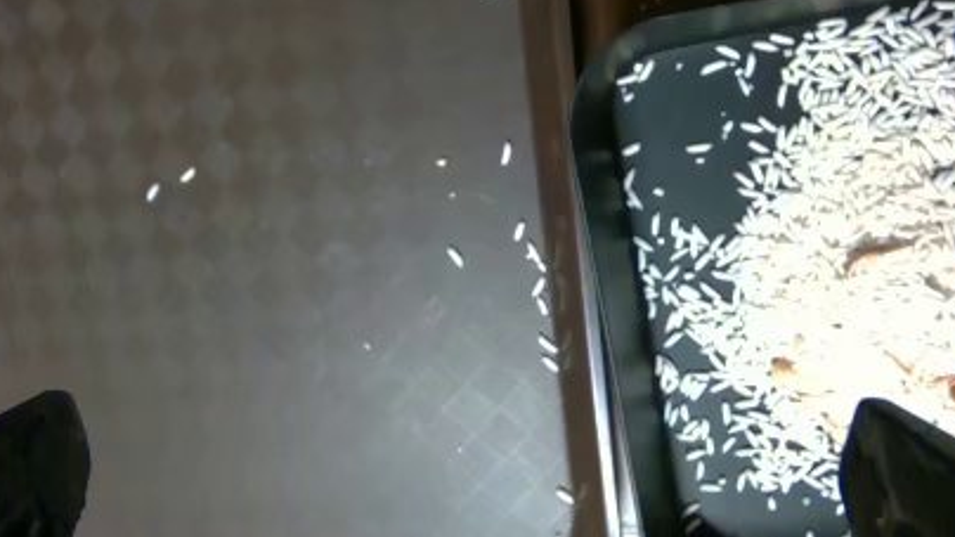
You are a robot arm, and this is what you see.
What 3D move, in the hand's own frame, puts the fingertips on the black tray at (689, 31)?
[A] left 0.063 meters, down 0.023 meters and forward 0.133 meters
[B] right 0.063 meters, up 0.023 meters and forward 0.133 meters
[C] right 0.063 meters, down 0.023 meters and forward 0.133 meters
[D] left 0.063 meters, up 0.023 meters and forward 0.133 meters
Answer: [B] right 0.063 meters, up 0.023 meters and forward 0.133 meters
